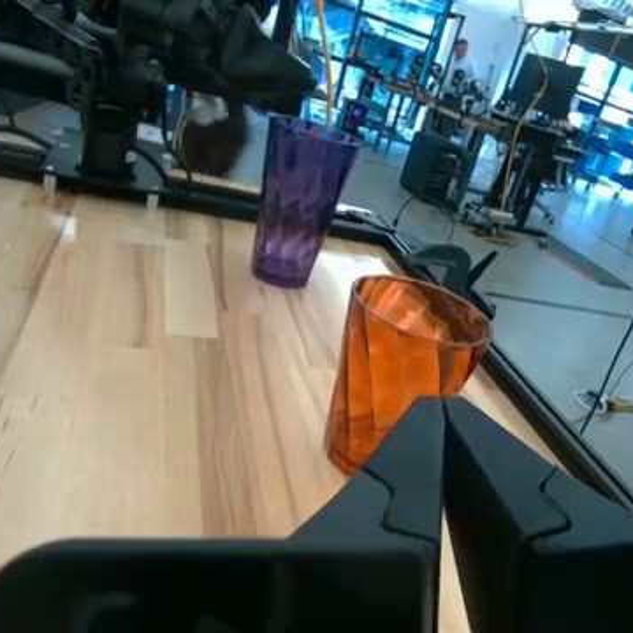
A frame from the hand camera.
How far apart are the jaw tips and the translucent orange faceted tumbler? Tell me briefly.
21.1 cm in a straight line.
